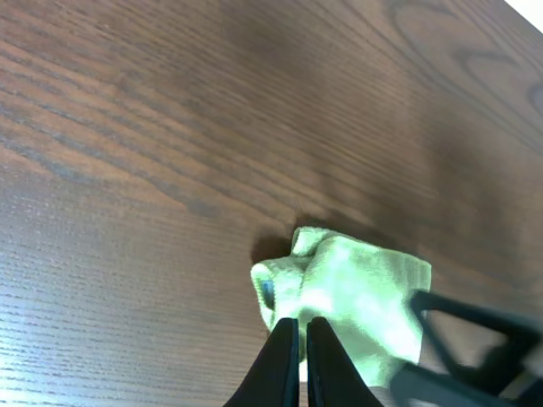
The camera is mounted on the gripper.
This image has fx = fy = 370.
Determine whether the point at (263, 206) or the point at (110, 237) is closer to the camera.

The point at (110, 237).

Is the point at (387, 303) in front of the point at (106, 236), as seen from the camera? (Y/N)

N.

How long would a straight line from the point at (263, 206) to the point at (387, 303) be?

~13.2 cm.

